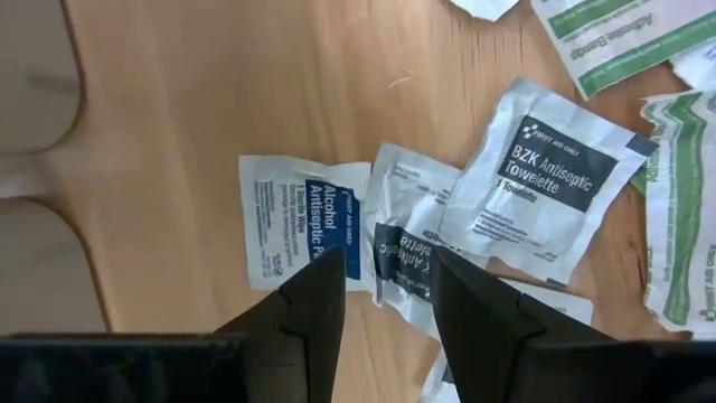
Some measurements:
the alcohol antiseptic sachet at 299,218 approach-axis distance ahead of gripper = 1.9 cm.
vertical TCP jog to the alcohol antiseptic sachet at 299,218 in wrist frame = Up by 0.8 cm.
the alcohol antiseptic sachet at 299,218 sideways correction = Left by 3.1 cm.
